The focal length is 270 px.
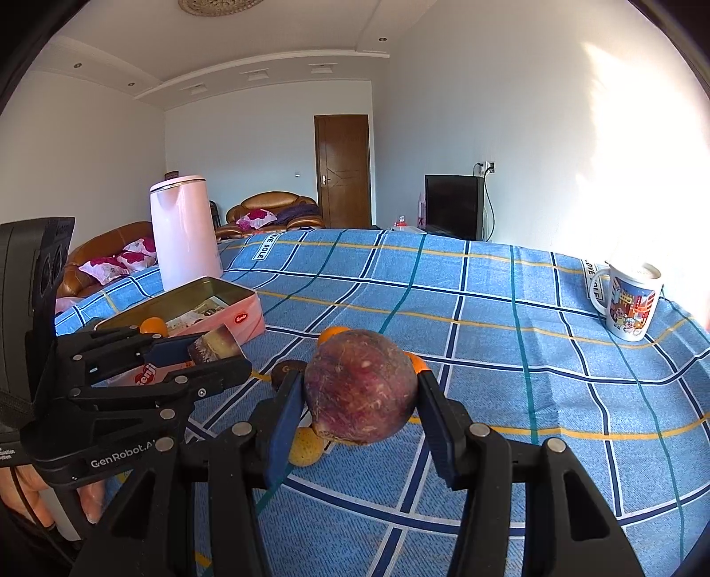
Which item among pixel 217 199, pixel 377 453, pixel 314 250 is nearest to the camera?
pixel 377 453

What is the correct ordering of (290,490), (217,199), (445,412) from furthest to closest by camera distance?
(217,199)
(290,490)
(445,412)

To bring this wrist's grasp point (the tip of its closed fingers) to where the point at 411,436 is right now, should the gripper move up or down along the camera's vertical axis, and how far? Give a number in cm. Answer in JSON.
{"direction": "down", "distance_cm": 5.4}

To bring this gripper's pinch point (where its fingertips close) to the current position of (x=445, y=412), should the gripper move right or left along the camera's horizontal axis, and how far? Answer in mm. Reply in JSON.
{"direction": "right", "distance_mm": 29}

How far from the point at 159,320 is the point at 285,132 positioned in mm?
4387

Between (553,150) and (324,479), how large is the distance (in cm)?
149.3

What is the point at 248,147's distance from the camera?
352.1 cm

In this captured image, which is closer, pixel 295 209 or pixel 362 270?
pixel 362 270

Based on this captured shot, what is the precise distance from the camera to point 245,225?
10.668 ft

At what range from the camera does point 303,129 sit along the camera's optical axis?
3.617 meters

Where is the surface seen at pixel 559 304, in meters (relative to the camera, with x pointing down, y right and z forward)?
(-0.002, 0.297, 0.324)

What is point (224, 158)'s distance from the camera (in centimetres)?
349.4

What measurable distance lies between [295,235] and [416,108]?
8.735 ft

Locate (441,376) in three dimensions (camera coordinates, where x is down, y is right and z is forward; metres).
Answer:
(0.062, 0.073, 0.226)

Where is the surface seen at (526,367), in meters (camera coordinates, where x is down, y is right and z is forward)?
(0.059, 0.160, 0.220)

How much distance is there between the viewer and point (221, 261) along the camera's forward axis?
0.567 m

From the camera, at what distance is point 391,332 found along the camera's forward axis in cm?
29.8

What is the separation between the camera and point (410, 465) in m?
0.151

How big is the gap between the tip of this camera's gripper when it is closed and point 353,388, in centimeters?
3.5

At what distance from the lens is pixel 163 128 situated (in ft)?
9.572

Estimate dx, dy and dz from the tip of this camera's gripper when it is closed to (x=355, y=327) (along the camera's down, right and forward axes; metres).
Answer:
(-0.012, -0.005, 0.179)

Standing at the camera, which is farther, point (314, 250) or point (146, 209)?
point (146, 209)

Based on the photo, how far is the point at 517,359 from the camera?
0.764 ft

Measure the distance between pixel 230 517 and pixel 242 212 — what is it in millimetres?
4076

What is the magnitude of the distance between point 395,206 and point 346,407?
3.644 meters

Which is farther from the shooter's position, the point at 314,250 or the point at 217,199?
the point at 217,199

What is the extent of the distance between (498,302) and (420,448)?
26.1cm
